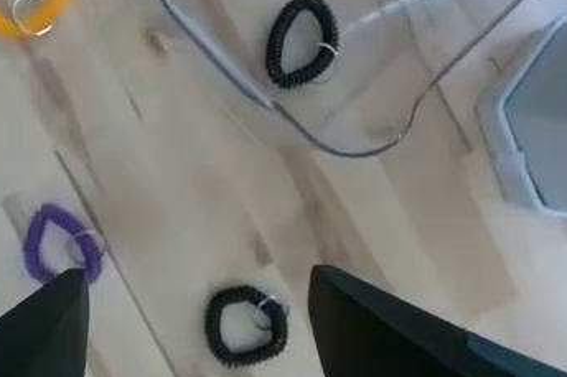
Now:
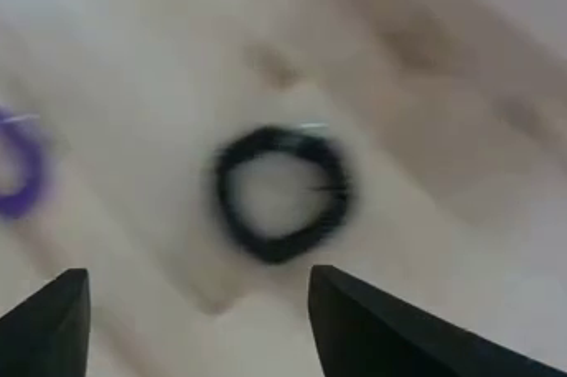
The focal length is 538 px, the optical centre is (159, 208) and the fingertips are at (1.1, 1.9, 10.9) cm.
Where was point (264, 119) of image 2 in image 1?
[246, 280]
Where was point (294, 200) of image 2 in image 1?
[249, 332]
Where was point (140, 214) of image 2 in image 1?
[153, 315]
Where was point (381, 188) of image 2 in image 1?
[297, 338]
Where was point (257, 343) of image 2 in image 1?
out of view
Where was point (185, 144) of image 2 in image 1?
[194, 280]
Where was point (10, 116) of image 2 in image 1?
[80, 223]
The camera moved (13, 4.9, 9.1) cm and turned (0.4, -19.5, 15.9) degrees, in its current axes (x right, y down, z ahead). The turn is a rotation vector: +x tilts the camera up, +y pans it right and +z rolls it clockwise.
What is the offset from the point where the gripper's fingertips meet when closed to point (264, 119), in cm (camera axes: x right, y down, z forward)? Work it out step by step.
Same point in image 1: (246, 280)
Lens distortion: small
With the camera's turn undone = (246, 280) rotated by (-0.4, 19.5, -15.9) degrees = (471, 236)
Disparity in x = 471 - 264 = 207 px
Pixels from centre = 471 - 159 = 312 px
Depth = (focal length · move right - pixels from centre · move ahead) / disparity = (538 · 13 - 312 · 9.1) / 207 = (6994 - 2839.2) / 207 = 4154.8 / 207 = 20.1 cm
Right of the camera = (x - centre x) · depth / focal length = (264 - 159) · 20.1 / 538 = 3.9 cm
Down from the camera = (y - centre y) · depth / focal length = (119 - 208) · 20.1 / 538 = -3.3 cm
Offset = (right, down, depth) - fingertips = (3.9, -3.3, 20.1) - (1.1, 1.9, 10.9) = (2.8, -5.2, 9.2) cm
Between the fingers? no
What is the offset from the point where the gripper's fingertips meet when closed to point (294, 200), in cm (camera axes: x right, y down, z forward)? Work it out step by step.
Same point in image 1: (249, 332)
Lens distortion: small
With the camera's turn undone = (249, 332) rotated by (-0.4, 19.5, -15.9) degrees = (493, 292)
Disparity in x = 493 - 294 = 199 px
Pixels from centre = 493 - 159 = 334 px
Depth = (focal length · move right - pixels from centre · move ahead) / disparity = (538 · 13 - 334 · 9.1) / 199 = (6994 - 3039.4) / 199 = 3954.6 / 199 = 19.9 cm
Right of the camera = (x - centre x) · depth / focal length = (294 - 159) · 19.9 / 538 = 5.0 cm
Down from the camera = (y - centre y) · depth / focal length = (200 - 208) · 19.9 / 538 = -0.3 cm
Offset = (right, down, depth) - fingertips = (5.0, -0.3, 19.9) - (1.1, 1.9, 10.9) = (3.9, -2.2, 9.0) cm
Between the fingers? no
